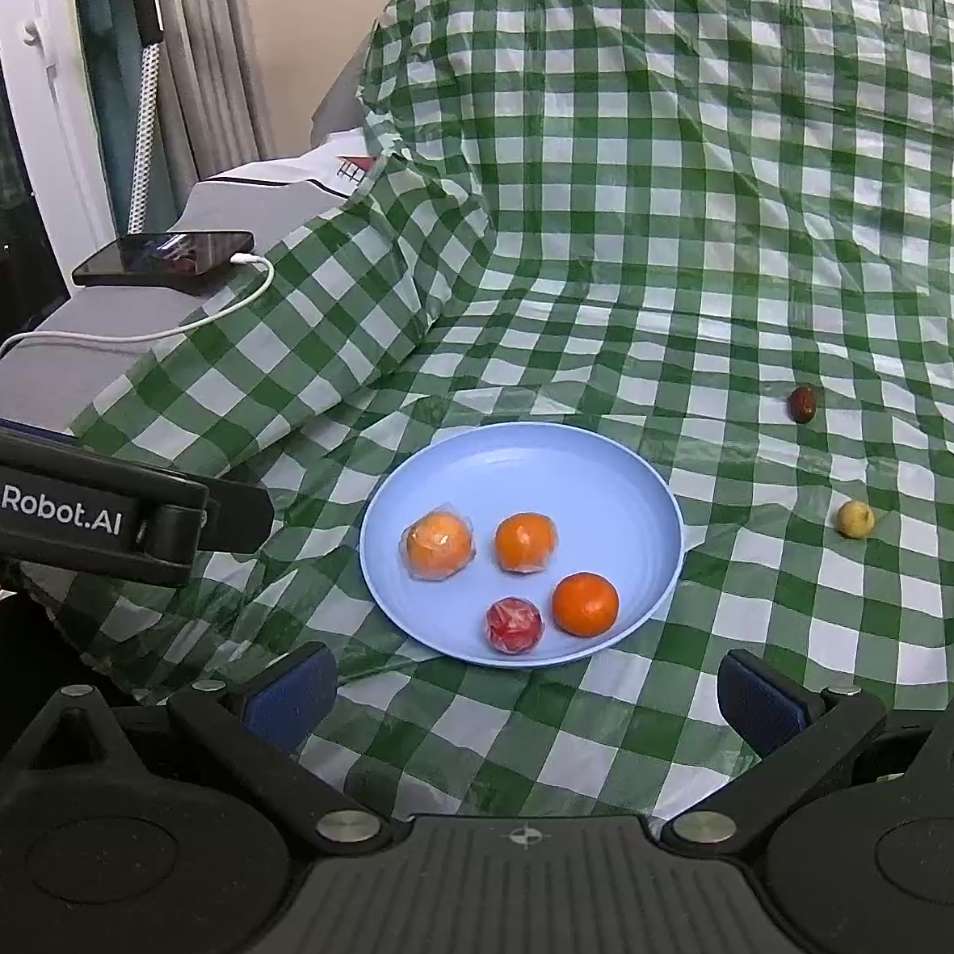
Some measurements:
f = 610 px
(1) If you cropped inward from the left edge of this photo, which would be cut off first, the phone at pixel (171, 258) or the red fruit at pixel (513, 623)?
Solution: the phone
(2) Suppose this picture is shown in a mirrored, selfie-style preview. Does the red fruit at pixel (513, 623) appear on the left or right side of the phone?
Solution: left
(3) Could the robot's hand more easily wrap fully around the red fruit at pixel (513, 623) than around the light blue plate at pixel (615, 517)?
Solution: yes
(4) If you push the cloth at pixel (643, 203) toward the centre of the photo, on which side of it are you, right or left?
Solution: right
